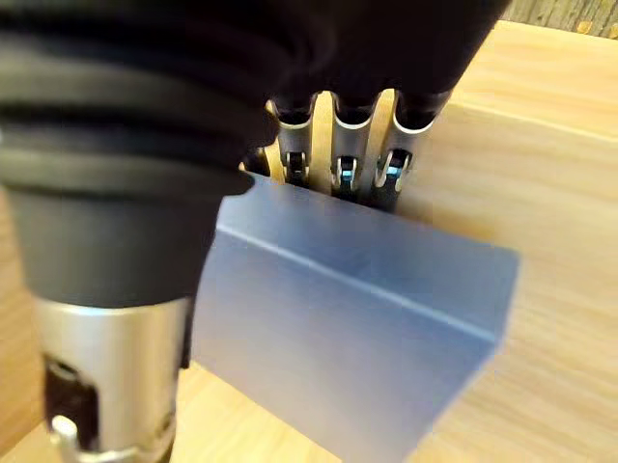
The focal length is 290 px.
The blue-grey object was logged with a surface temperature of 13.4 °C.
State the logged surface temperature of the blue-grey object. 13.4 °C
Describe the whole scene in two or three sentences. A robotic hand with black and silver fingers reaches in from the top and left, with its nearest finger blurred. Next to the fingers is a smooth blue-grey object with flat faces and a straight edge. Pale wooden surfaces fill most of the background.
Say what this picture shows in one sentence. A black and silver robotic hand is close to a plain blue-grey box-like object above a light wooden surface.
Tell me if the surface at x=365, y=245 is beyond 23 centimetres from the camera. no
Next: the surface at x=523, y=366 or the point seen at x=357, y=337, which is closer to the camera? point seen at x=357, y=337
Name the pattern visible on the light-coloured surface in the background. Wood grain
